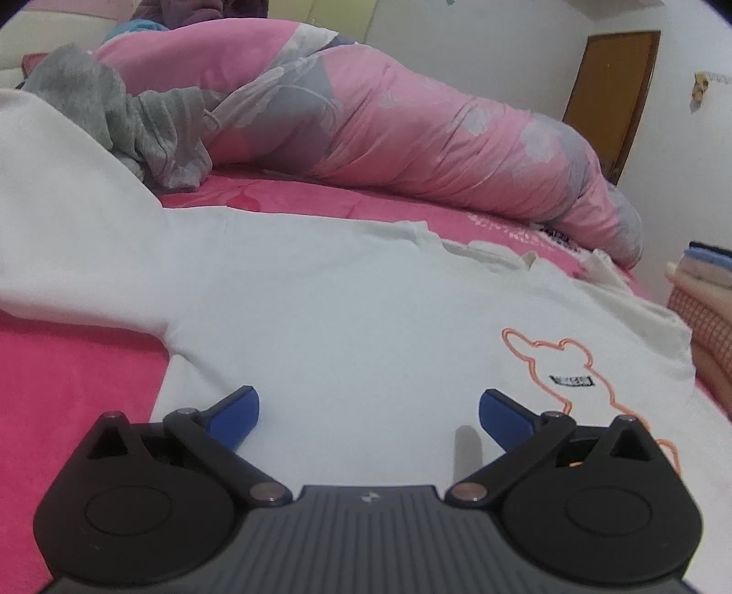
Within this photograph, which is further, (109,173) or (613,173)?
(613,173)

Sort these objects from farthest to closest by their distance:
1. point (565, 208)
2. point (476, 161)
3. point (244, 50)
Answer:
1. point (565, 208)
2. point (476, 161)
3. point (244, 50)

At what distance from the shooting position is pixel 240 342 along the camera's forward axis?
0.170 metres

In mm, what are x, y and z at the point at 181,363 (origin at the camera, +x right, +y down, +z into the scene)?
(-86, 23, 140)

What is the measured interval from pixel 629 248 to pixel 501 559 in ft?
3.501

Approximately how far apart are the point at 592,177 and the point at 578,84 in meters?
2.145

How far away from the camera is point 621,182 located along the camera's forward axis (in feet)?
5.085

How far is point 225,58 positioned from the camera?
334 mm

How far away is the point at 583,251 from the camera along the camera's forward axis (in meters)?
0.750

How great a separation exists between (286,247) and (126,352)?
0.162 meters

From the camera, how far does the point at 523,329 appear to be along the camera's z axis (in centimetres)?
27.7

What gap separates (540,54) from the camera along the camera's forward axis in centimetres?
183.4

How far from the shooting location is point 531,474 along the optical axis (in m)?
0.069

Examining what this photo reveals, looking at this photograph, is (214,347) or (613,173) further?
(613,173)

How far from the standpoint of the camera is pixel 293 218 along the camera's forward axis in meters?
0.325

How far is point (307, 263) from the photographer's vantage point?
0.860ft

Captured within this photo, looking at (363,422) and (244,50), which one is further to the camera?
(244,50)

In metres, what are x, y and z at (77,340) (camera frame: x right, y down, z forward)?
(-0.155, 0.015, 0.132)

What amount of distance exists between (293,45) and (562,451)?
1.758ft

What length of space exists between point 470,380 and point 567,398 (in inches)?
3.26

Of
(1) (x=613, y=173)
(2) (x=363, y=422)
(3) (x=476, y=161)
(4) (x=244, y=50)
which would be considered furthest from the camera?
(1) (x=613, y=173)

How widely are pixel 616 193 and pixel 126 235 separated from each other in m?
1.089

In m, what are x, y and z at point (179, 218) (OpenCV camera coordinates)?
(-0.172, -0.086, 0.268)
